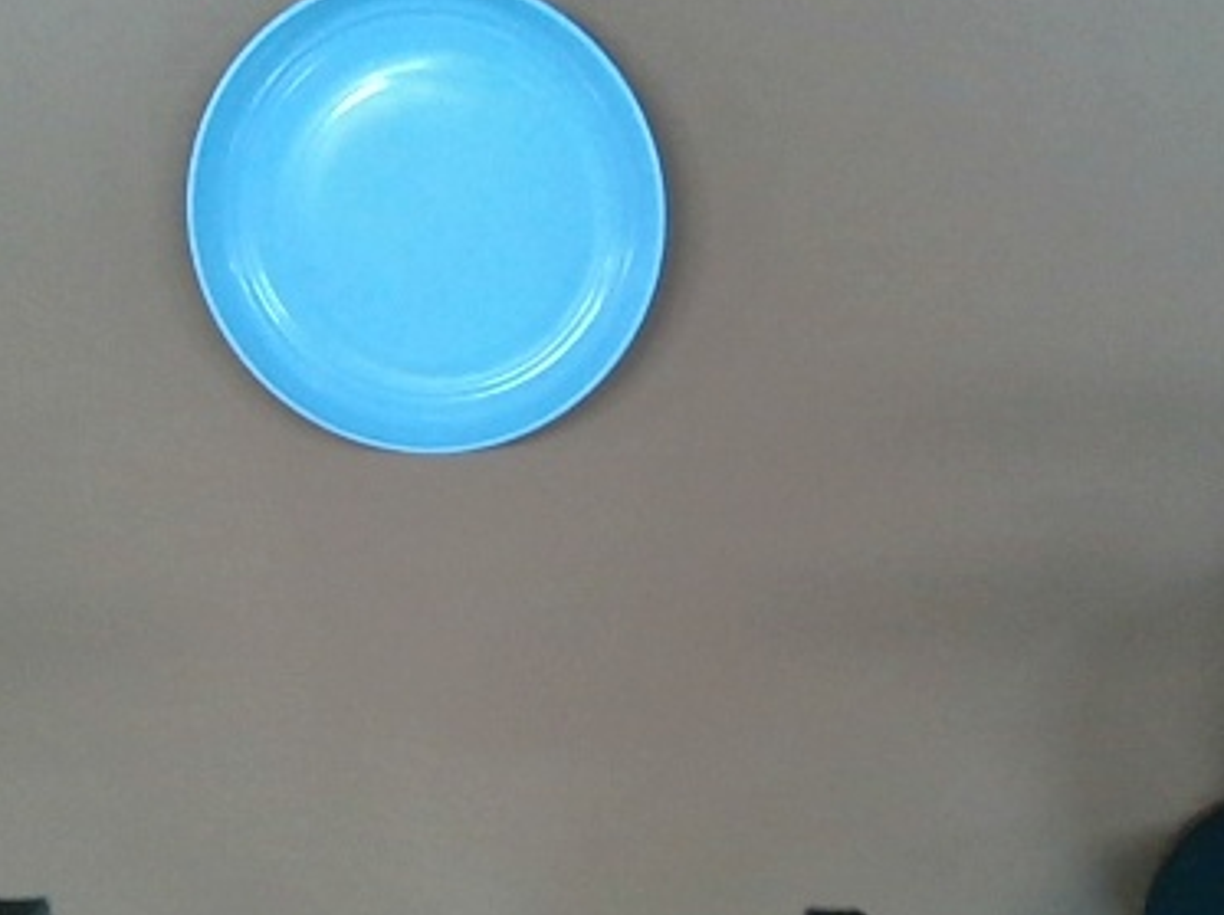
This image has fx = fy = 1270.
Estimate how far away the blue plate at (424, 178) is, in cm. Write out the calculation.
Physical span ≈ 19.8 cm
Edges: (188, 209), (664, 209)
Span in the image = 664 - 188 = 476 px
Distance = focal length · physical span / span in the image = 1270 · 19.8 / 476 = 52.8 cm
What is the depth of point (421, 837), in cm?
63.3
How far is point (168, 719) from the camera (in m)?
0.620
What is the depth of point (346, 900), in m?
0.646
